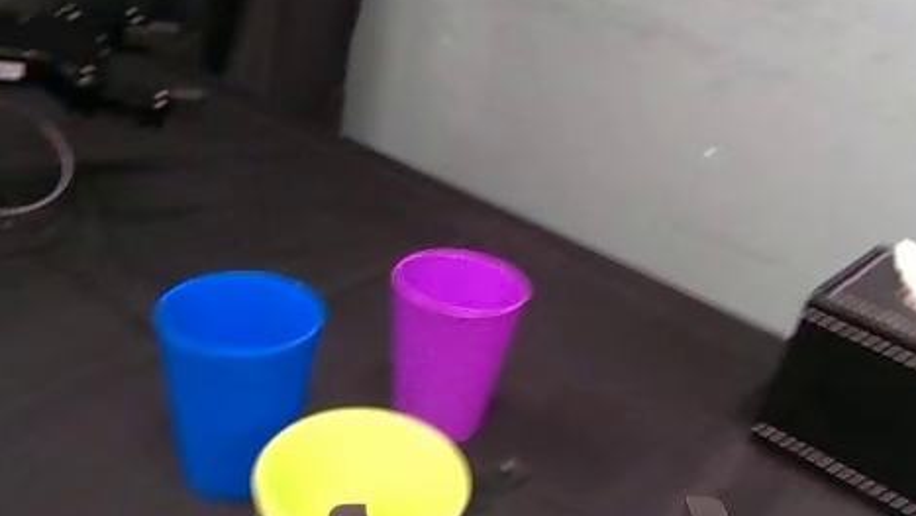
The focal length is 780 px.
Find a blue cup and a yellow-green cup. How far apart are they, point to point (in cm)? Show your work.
Blue cup: pixel (242, 377), depth ≈ 28.5 cm
Yellow-green cup: pixel (401, 483), depth ≈ 26.6 cm
Offset across the image ≈ 7.0 cm
Depth offset = 28.5 - 26.6 = 1.9 cm
Total distance = sqrt(offset across the image^2 + depth offset^2) = sqrt(7.0^2 + 1.9^2) = 7.3 cm
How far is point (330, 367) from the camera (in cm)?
42.7
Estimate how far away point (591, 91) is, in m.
0.896
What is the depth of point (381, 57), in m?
1.105
